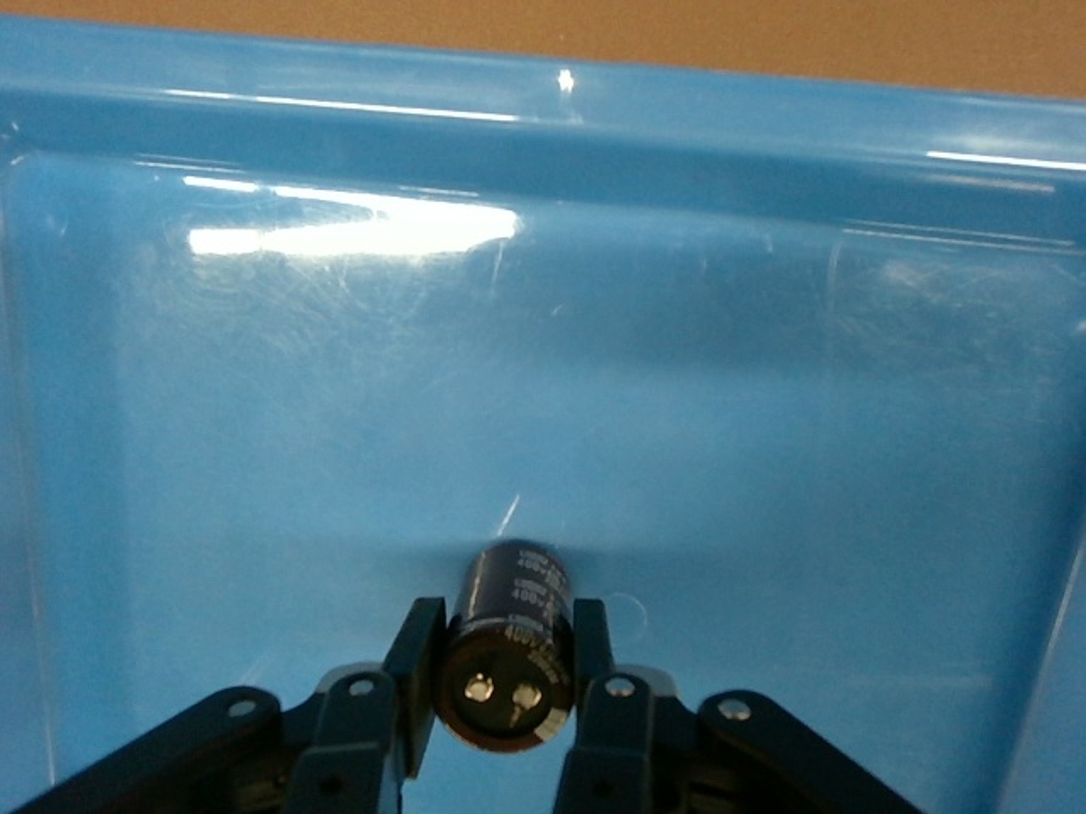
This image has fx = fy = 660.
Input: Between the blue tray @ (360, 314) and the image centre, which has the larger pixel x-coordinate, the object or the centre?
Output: The centre
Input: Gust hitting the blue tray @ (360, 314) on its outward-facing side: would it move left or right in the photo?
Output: Right
